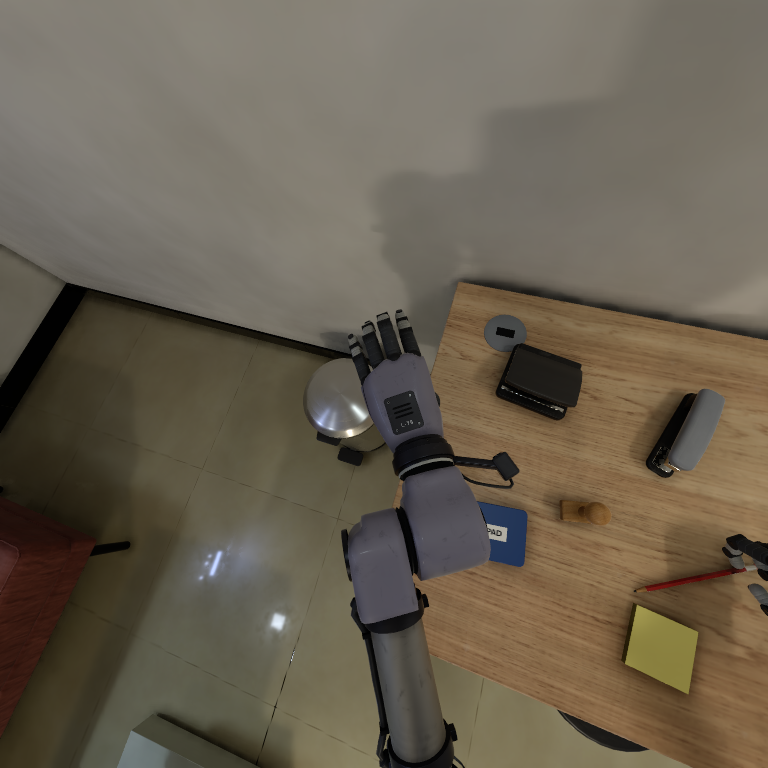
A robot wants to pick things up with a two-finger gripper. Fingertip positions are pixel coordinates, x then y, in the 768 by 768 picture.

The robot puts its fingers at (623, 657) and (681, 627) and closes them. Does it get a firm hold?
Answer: No

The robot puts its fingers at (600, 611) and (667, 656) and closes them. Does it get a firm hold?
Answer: No

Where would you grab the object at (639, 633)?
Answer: [[622, 628], [695, 662]]

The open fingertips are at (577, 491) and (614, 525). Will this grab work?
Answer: Yes

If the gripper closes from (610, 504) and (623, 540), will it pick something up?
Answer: No

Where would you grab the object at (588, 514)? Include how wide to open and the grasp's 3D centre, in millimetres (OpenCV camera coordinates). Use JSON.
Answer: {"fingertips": [[590, 494], [593, 532]], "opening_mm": 51, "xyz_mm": [294, 182, 492]}

